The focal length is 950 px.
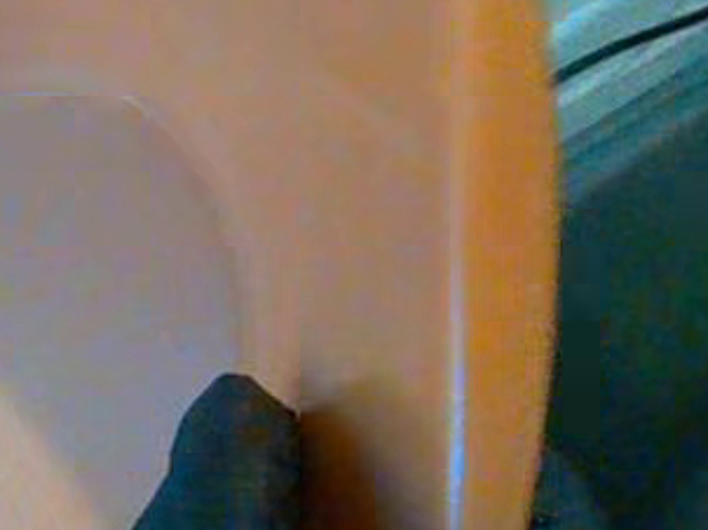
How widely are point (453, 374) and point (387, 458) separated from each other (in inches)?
0.50

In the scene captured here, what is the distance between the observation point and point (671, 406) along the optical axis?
405mm

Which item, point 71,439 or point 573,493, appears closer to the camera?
point 573,493

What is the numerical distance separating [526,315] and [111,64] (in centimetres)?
8.8

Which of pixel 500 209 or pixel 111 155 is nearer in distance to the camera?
pixel 500 209

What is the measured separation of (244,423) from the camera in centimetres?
8.1

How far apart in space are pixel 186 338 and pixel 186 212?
0.056ft

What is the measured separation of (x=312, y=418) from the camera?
0.092 metres

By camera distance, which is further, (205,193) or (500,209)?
(205,193)

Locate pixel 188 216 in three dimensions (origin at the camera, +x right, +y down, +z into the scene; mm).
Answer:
(-22, -6, 127)

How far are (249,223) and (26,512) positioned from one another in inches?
2.43

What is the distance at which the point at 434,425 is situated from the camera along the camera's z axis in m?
0.067

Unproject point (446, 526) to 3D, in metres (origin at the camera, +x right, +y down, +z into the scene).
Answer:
(0.006, 0.018, 0.065)

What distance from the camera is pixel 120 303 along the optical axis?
0.132 m

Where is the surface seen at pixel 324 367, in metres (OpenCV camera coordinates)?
(-0.003, 0.010, 0.092)

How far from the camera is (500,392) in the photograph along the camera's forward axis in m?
0.065

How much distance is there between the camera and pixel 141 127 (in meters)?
0.132

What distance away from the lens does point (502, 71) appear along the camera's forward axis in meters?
0.066

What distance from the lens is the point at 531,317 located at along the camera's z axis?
6.5 cm

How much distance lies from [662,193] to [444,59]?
1.152 ft
